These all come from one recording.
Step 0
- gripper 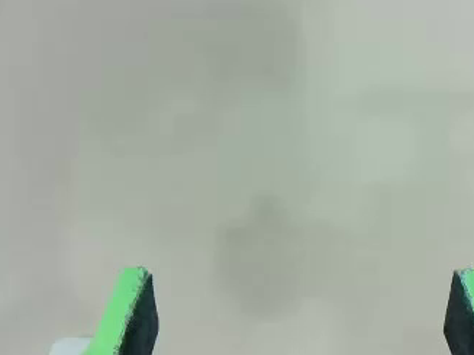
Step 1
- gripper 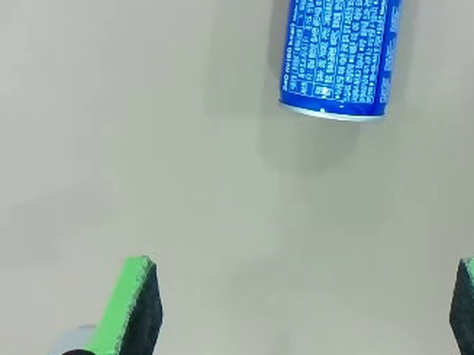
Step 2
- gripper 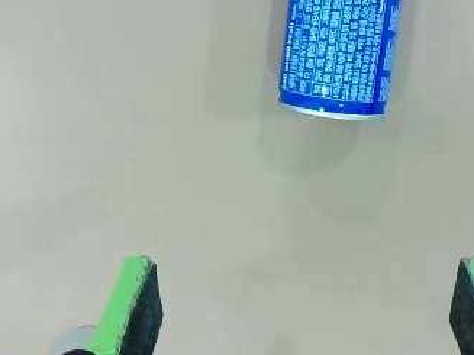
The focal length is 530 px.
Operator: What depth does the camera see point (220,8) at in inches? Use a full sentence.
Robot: In this image, the depth of point (220,8) is roughly 10.4 inches.
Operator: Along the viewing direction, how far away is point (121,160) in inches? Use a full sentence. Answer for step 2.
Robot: The distance between the lens and point (121,160) is 11.4 inches.
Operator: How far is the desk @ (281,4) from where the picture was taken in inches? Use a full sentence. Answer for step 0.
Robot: The distance from the camera to the desk @ (281,4) is 10.9 inches.
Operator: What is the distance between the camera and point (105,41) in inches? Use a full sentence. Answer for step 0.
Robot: The distance between the lens and point (105,41) is 10.5 inches.
